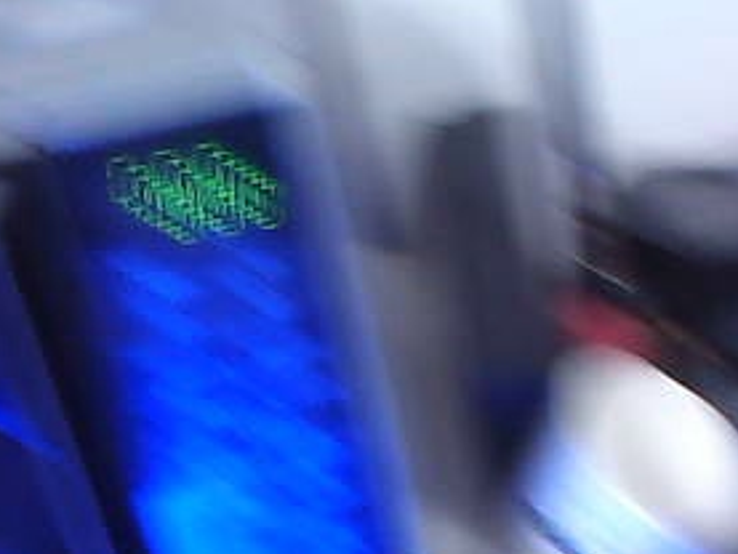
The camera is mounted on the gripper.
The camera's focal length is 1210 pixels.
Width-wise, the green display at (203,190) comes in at 2.8 cm.
